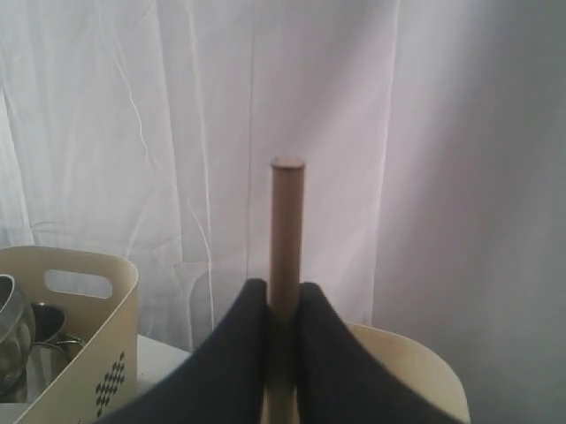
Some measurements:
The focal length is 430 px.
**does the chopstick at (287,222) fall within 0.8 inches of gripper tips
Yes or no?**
no

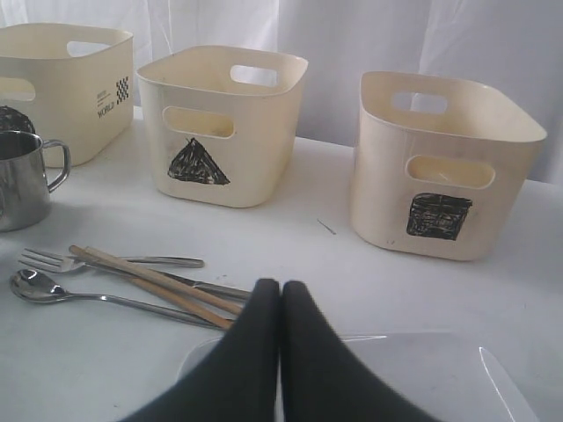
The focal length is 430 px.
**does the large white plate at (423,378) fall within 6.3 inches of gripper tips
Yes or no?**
no

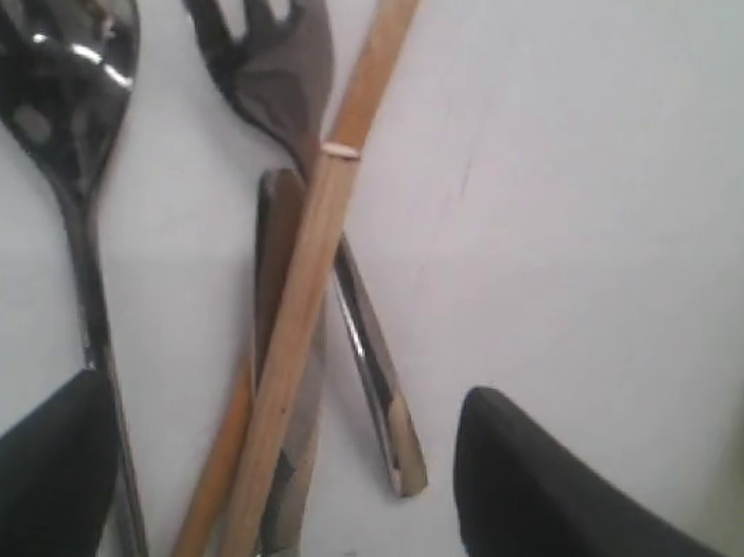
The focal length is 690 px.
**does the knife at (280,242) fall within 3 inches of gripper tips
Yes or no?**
yes

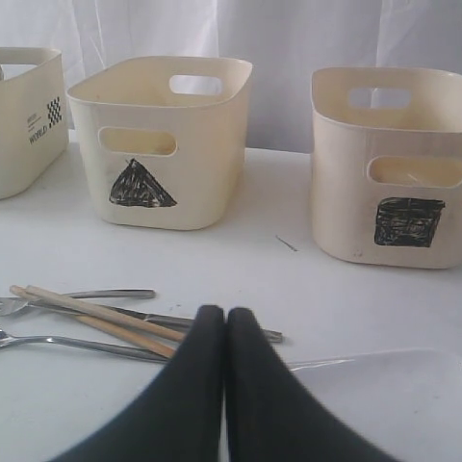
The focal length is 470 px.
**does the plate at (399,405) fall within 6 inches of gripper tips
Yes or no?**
no

